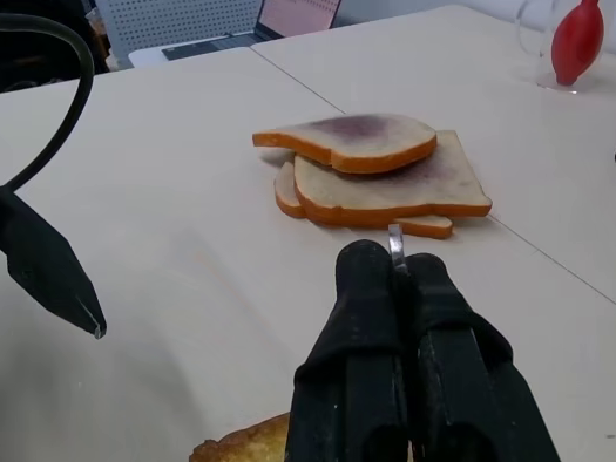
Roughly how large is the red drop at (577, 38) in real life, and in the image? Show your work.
Actual size: about 5.4 cm
Opposite edges: (558, 25), (599, 53)
Size in the image = sqrt((599 - 558)^2 + (53 - 25)^2) = 50 px
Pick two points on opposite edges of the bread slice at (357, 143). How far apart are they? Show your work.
Actual size: about 15.8 cm
Opposite edges: (254, 143), (435, 143)
Size in the image = 435 - 254 = 181 px
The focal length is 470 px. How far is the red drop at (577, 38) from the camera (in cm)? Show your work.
Depth = focal length * actual size / size in the image = 470 * 5.4 / 50 = 50.8 cm
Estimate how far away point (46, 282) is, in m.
0.169
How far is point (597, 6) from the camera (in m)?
0.482
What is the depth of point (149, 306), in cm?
28.5
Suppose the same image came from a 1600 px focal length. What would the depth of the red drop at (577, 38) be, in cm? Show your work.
Depth = focal length * actual size / size in the image = 1600 * 5.4 / 50 = 172.8 cm
